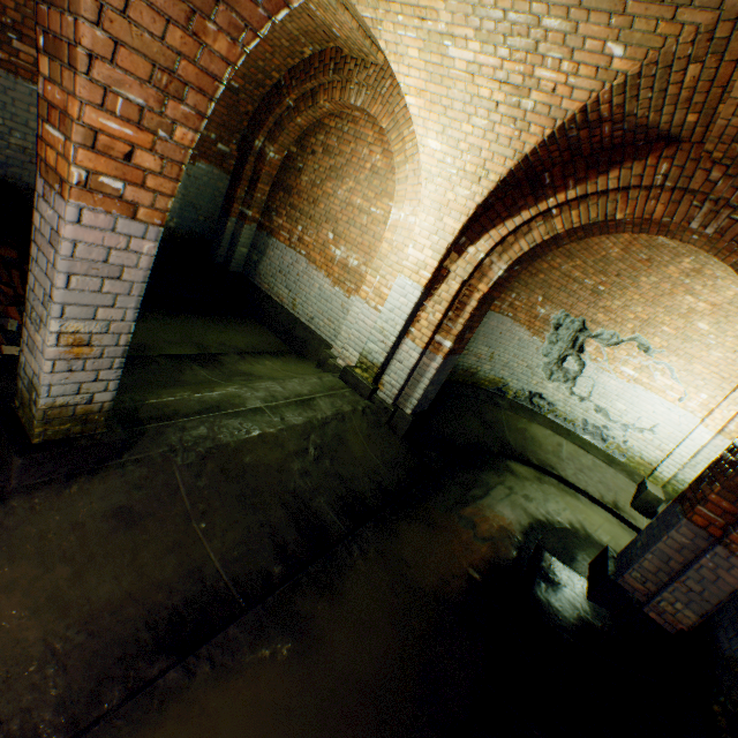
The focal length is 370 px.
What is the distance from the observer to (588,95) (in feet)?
10.2

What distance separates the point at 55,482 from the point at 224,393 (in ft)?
5.99

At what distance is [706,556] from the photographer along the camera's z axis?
375 centimetres

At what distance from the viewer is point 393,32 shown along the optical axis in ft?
12.8

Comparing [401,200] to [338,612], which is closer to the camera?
[338,612]

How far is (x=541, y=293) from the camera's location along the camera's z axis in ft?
24.3

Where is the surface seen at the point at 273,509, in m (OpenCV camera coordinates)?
(-0.90, 1.32, 3.48)

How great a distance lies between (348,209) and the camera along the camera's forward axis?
6.40 m

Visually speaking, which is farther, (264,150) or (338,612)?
(264,150)

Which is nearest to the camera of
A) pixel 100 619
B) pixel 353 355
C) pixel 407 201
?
pixel 100 619

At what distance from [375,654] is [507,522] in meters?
3.21

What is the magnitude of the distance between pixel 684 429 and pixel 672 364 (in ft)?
4.64

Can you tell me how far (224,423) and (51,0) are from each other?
3.03 metres

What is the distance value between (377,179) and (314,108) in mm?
1760

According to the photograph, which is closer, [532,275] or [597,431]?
[532,275]

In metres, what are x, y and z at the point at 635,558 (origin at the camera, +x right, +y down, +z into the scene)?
(3.10, 2.20, 4.28)

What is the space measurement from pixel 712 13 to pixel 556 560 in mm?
5448

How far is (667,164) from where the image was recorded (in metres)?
3.71

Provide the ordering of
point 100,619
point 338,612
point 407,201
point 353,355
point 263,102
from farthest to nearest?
point 263,102
point 353,355
point 407,201
point 338,612
point 100,619

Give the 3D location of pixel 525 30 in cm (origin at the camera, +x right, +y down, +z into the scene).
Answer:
(129, -279, 304)

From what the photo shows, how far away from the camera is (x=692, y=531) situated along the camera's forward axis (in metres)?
3.92

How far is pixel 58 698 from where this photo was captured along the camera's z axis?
188 centimetres

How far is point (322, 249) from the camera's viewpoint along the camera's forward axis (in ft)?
22.2
